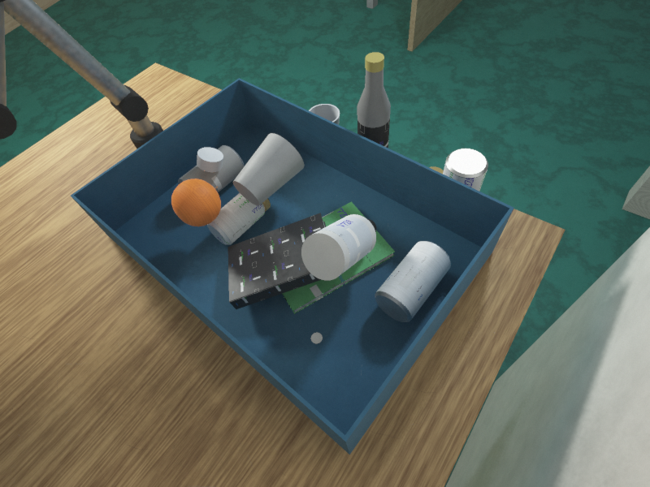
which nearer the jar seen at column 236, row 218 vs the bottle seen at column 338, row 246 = bottle
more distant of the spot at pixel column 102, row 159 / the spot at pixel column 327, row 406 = spot at pixel column 102, row 159
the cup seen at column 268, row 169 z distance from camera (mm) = 661
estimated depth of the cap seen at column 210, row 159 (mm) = 723
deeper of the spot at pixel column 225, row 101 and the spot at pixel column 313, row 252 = spot at pixel column 225, row 101
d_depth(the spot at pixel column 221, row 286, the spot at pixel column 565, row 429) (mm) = 174
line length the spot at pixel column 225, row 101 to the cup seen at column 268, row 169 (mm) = 263
